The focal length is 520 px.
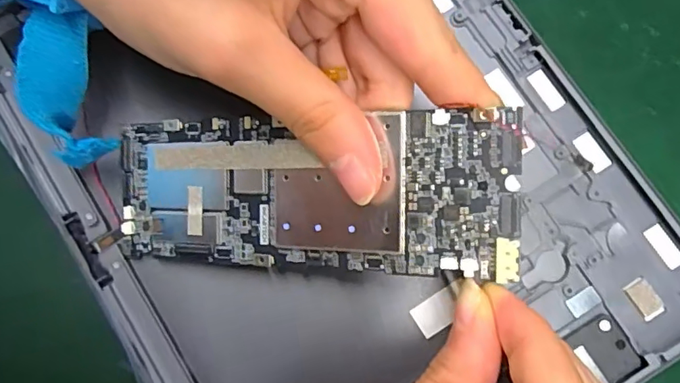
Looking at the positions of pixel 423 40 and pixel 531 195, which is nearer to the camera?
pixel 423 40

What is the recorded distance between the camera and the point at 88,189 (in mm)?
179

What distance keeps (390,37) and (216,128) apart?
66 mm

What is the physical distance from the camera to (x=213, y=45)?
0.12 meters

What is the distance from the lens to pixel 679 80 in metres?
0.20

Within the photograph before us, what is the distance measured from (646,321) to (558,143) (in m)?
0.06

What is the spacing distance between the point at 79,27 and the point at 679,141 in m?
0.21

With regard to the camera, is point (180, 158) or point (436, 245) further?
point (180, 158)

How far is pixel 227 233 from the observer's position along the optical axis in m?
0.16

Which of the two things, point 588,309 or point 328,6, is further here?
point 588,309

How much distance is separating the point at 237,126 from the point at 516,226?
0.09m

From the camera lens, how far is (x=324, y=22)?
0.14 metres

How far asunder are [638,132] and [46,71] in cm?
20.9

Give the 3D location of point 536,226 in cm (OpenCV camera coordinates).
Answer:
(6.4, 1.1, 16.9)

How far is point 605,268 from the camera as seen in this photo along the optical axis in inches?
6.54

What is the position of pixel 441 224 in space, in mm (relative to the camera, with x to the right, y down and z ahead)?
(27, 9, 140)

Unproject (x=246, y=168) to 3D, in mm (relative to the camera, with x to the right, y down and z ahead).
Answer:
(-28, -7, 157)

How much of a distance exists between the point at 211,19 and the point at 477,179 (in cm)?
7.6

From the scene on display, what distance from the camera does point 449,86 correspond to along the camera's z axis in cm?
13.0

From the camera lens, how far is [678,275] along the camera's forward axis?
16.5 centimetres

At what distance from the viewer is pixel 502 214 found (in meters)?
0.14
